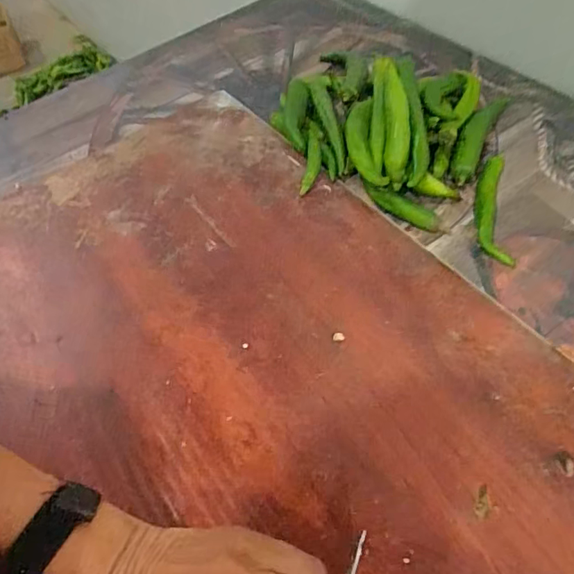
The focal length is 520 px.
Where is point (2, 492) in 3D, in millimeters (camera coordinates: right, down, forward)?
(-143, 103, 263)

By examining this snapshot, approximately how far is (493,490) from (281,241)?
0.899 feet

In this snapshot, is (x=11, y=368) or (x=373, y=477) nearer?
(x=373, y=477)

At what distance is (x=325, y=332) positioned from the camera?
16.82 inches

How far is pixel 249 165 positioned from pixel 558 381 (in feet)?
1.206

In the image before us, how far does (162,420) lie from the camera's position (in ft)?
1.294

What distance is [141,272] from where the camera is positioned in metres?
0.485

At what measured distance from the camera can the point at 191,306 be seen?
1.512 feet

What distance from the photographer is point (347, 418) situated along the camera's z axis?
0.382 m

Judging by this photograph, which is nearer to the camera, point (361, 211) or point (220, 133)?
point (361, 211)

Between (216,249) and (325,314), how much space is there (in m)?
0.130

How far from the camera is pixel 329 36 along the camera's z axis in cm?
76.7

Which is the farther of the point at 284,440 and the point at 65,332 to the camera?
the point at 65,332

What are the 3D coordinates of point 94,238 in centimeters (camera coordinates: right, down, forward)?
(-19.3, -4.9, 52.3)

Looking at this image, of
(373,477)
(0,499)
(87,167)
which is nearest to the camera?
(0,499)

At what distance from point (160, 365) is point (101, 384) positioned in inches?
1.91

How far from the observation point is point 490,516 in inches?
12.95

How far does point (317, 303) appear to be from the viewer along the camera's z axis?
1.462 ft

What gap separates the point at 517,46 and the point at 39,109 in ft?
3.643

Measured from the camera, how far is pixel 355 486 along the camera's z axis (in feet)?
1.142

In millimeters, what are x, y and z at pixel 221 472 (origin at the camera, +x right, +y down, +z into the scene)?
(-45, 129, 363)

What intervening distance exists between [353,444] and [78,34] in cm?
240.6

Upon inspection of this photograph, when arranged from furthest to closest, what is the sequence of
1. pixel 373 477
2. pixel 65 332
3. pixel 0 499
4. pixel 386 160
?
pixel 386 160 → pixel 65 332 → pixel 373 477 → pixel 0 499
